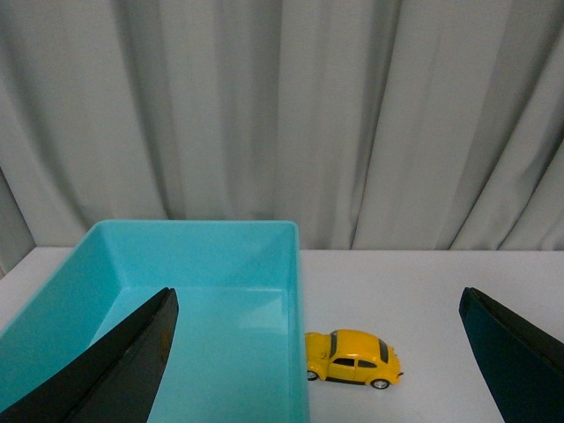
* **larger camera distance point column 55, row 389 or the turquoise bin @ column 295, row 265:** turquoise bin @ column 295, row 265
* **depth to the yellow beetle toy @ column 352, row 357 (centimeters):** 33.9
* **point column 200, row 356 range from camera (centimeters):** 37.8
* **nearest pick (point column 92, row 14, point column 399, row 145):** point column 92, row 14
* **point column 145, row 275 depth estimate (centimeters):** 45.4
